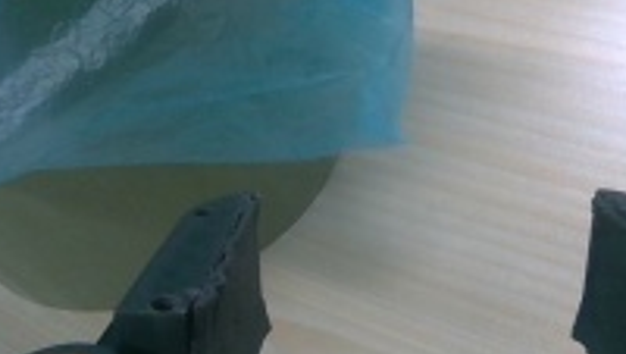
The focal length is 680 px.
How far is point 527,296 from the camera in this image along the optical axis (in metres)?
0.212

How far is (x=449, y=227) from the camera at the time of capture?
237 mm

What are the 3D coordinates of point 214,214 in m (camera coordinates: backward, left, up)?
(-0.098, 0.014, -0.005)

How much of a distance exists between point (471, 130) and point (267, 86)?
110 millimetres

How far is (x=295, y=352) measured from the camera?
217 millimetres

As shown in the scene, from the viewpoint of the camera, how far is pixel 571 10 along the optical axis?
1.000 feet

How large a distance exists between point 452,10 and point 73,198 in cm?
20.2

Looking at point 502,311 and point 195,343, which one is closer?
point 195,343

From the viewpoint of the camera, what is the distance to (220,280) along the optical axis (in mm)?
80

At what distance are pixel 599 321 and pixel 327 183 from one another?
0.175 m

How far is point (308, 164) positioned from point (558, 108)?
0.103m

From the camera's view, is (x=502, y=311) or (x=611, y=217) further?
(x=502, y=311)

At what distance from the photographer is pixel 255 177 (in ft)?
0.748

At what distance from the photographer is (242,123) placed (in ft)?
0.623

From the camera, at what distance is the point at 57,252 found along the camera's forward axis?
0.221 m

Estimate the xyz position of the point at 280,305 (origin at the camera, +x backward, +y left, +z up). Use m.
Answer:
(-0.231, 0.011, -0.044)

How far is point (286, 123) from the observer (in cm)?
19.5

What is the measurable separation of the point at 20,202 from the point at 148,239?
0.040 metres

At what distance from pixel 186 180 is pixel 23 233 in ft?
0.171

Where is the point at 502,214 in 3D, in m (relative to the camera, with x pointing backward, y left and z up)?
(-0.235, -0.067, -0.013)
